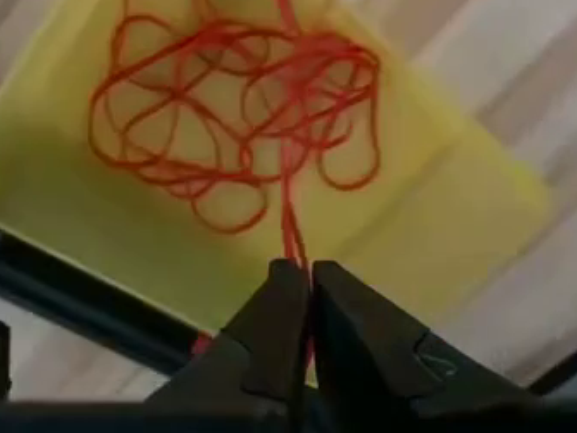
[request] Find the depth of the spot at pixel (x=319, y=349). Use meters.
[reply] approximately 0.093 m
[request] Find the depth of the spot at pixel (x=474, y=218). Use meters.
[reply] approximately 0.302 m
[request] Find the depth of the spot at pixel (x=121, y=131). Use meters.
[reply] approximately 0.238 m
